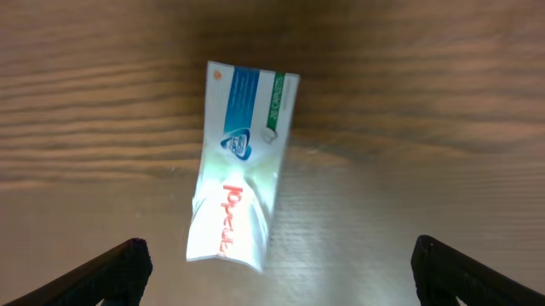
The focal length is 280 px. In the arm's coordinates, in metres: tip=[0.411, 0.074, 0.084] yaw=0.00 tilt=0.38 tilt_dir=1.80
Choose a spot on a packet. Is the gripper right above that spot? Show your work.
Packet: pixel (250, 93)
Spot straight below the gripper: (285, 191)
Gap right in the image ~ -0.018 m
Gap up in the image ~ 0.061 m
Image right, in the arm's axes = (cos(yaw), sin(yaw)) = (cos(0.00), sin(0.00)) = (1.000, 0.000)
Image up, in the arm's axes = (-sin(yaw), cos(yaw)) = (0.000, 1.000)
Move = gap right * image right + gap up * image up = -0.018 * (1.000, 0.000) + 0.061 * (0.000, 1.000) = (-0.018, 0.061) m
Goal = tip + move = (0.411, 0.074) + (-0.018, 0.061) = (0.393, 0.135) m
Distance to move = sqrt((-0.018)**2 + 0.061**2) = 0.064 m
Lined up (within 0.02 m)? 0.064 >= 0.02, so no
